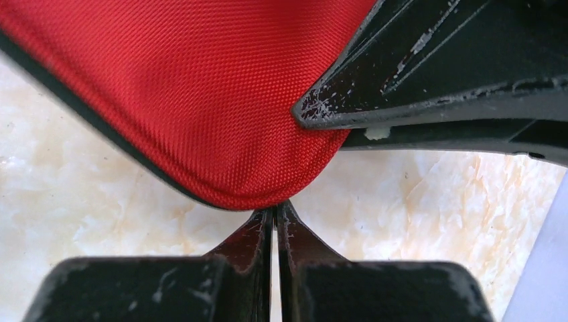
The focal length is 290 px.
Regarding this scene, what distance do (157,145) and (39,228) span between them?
5.39 inches

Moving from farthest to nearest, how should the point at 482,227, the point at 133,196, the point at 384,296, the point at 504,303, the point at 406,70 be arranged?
the point at 504,303
the point at 482,227
the point at 133,196
the point at 406,70
the point at 384,296

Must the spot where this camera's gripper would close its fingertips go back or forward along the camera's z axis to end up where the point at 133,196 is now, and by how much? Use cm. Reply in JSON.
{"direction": "forward", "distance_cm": 4.2}

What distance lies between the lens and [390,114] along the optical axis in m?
0.093

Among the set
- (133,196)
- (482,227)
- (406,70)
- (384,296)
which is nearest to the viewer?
(384,296)

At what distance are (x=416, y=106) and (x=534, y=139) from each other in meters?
0.043

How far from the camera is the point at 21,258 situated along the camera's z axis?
0.572ft

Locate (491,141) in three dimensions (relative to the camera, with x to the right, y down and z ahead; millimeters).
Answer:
(73, -8, 100)

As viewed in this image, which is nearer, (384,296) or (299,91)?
(384,296)

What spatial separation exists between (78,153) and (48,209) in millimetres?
39

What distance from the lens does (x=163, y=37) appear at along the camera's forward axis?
0.096 metres

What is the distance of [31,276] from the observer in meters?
0.178

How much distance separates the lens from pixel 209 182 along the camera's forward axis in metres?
0.105

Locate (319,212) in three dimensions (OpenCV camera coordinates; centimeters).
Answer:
(3.0, 4.2, 24.8)

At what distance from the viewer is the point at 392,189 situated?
27.3 centimetres

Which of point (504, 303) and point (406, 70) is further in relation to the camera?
point (504, 303)

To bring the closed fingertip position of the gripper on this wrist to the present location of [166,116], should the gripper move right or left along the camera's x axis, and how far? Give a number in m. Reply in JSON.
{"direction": "left", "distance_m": 0.037}

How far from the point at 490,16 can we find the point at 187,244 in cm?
20.9

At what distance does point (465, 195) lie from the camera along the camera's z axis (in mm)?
314

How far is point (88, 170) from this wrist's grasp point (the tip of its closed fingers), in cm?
12.2

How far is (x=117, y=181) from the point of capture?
18.5 cm

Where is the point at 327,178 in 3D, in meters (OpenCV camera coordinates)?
(0.037, 0.013, 0.244)

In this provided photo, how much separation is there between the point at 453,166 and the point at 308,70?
0.252 metres

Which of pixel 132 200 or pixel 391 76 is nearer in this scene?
pixel 391 76

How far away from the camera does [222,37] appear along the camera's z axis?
0.099m

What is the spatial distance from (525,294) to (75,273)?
518 millimetres

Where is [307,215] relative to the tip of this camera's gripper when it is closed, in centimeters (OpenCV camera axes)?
(2.3, 2.4, 9.5)
